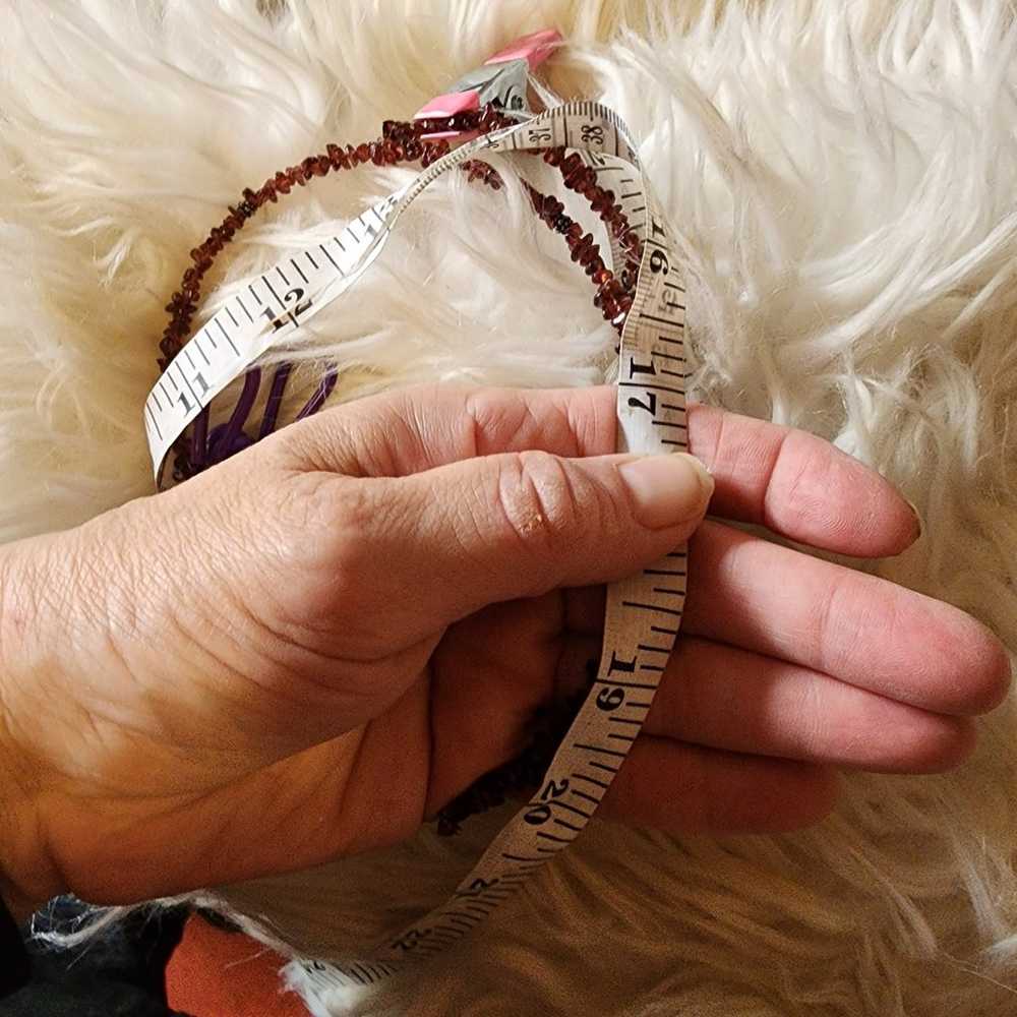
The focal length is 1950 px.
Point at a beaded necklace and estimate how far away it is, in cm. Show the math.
Location: (489, 176)
Edge pixels: (387, 125), (459, 827)
Size in the image = √((459 - 387)² + (827 - 125)²) = 706 px
True size ≈ 14.3 cm
Depth = focal length · true size / size in the image = 1950 · 14.3 / 706 = 39.5 cm
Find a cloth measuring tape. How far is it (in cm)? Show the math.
Location: (643, 428)
Edge pixels: (465, 143), (522, 884)
Size in the image = √((522 - 465)² + (884 - 143)²) = 743 px
True size ≈ 14.4 cm
Depth = focal length · true size / size in the image = 1950 · 14.4 / 743 = 37.8 cm
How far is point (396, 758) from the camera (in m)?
0.389
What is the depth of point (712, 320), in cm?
37.8
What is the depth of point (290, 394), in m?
0.397
